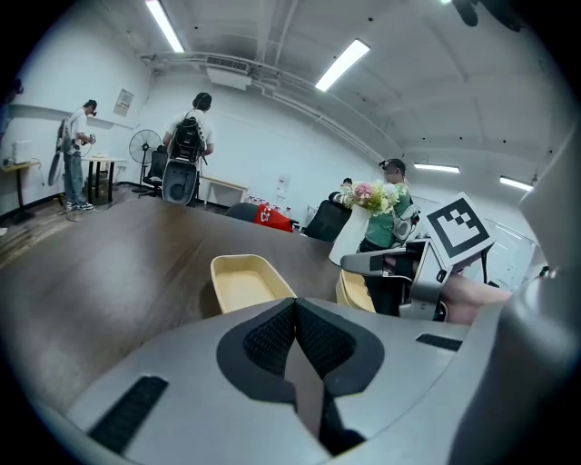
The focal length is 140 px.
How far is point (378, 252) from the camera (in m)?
0.155
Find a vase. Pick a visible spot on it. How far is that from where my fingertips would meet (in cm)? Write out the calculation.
Where the fingertips would meet: at (300, 293), depth: about 11.0 cm
Vase: at (351, 234), depth: about 47.6 cm
Ahead = object depth - fingertip depth = 47.6 - 11.0 = 36.6 cm
Right of the fingertips: about 21.4 cm
Down from the fingertips: about -3.9 cm
Total distance = sqrt(ahead^2 + right^2 + down^2) = sqrt(36.6^2 + 21.4^2 + (-3.9)^2) = 42.6 cm
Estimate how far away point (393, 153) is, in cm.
326.7
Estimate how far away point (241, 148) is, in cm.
264.2
